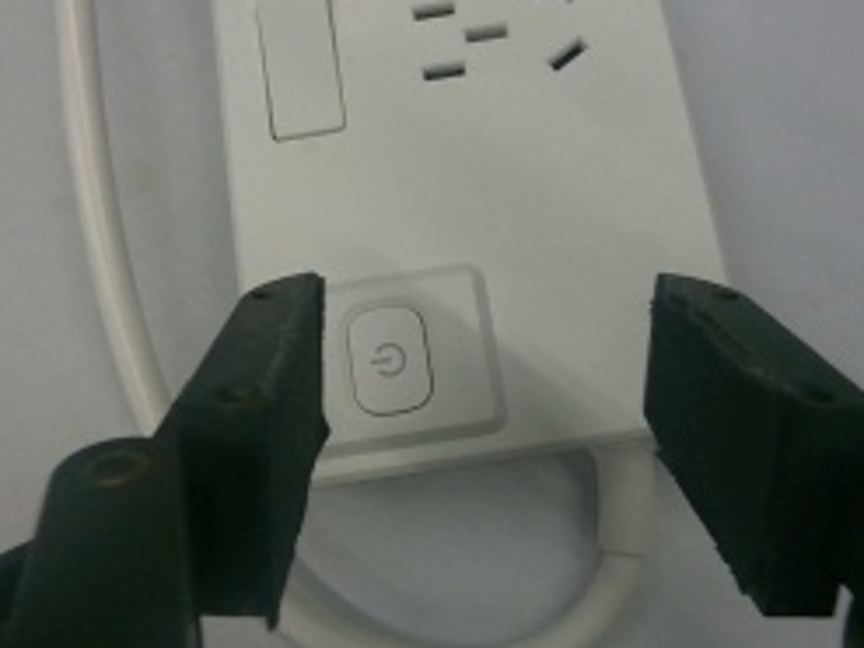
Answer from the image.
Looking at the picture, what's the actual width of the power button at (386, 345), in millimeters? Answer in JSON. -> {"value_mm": 13}
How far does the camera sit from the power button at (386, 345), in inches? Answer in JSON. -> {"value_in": 5.1}
